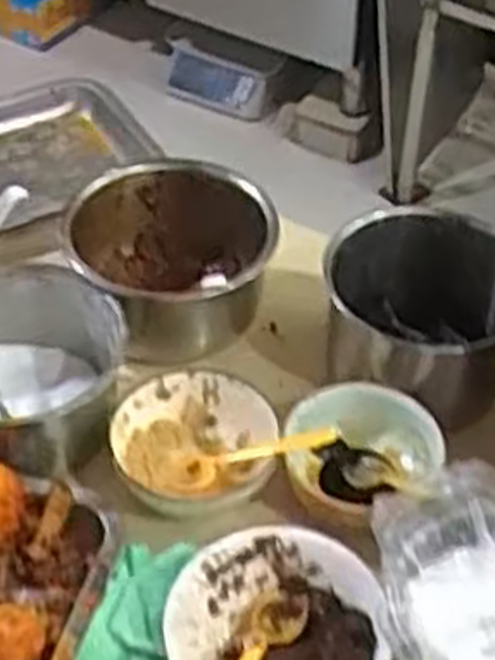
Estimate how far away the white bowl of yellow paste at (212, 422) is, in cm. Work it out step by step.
Edges: (108, 434), (280, 434)
Physical size ≈ 12.1 cm
Size in pixels = 280 − 108 = 172 px
Focal length ≈ 1170 px
Distance = focal length × physical size ÷ size in pixels = 1170 × 12.1 ÷ 172 = 82.3 cm
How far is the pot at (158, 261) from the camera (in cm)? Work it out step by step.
Edges: (62, 241), (279, 241)
Physical size ≈ 17.2 cm
Size in pixels = 279 − 62 = 217 px
Distance = focal length × physical size ÷ size in pixels = 1170 × 17.2 ÷ 217 = 92.7 cm
